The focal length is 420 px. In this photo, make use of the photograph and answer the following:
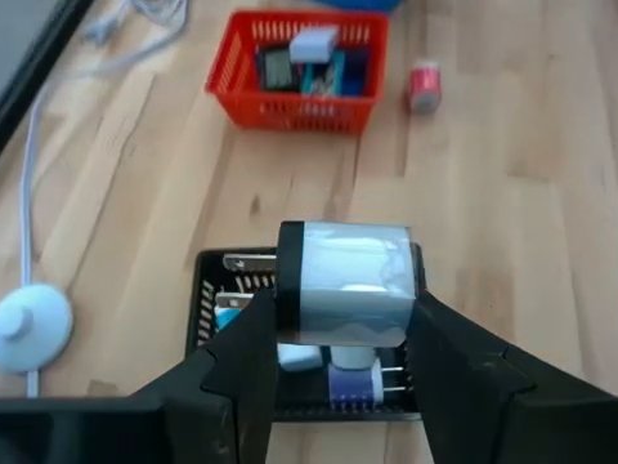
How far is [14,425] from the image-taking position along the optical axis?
0.113 feet

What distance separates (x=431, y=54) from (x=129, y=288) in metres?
0.376

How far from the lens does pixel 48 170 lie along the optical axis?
408mm

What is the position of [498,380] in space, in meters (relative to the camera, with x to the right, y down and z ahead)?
(0.028, 0.022, 0.062)

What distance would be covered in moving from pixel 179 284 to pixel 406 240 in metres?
0.273

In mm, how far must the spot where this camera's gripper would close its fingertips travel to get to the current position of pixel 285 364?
187

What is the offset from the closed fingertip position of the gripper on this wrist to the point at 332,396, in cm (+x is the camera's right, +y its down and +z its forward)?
(0.6, 8.5, 15.7)

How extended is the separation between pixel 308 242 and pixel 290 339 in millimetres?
25

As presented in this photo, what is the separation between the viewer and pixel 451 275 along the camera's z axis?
32.9 cm

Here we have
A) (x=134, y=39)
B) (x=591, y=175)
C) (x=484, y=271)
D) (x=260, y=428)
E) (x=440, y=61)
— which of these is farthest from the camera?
(x=134, y=39)

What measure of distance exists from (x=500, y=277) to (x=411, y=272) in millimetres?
257

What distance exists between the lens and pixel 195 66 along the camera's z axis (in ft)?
1.508

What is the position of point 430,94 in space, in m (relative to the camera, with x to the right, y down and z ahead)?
(0.112, -0.126, 0.384)

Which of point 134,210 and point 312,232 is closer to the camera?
point 312,232

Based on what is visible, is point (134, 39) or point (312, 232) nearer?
point (312, 232)

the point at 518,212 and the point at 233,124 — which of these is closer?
the point at 518,212

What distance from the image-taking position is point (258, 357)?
0.072 m

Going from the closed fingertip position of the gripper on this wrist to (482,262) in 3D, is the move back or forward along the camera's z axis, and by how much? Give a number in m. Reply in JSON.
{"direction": "forward", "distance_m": 0.223}

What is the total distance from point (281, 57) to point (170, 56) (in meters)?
0.160

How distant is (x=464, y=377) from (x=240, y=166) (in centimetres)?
34.5

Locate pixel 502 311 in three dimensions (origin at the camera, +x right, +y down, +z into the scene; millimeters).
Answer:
(146, 60, 314)

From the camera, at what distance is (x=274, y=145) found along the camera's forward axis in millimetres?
402

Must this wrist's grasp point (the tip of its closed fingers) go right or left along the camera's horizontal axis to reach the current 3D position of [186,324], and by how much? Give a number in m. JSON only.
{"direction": "left", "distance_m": 0.106}

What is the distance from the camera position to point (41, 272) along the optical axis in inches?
14.07

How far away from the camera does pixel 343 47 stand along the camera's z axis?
0.414m

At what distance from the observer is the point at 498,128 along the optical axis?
1.284 ft

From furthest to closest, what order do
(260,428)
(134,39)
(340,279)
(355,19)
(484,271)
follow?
(134,39)
(355,19)
(484,271)
(340,279)
(260,428)
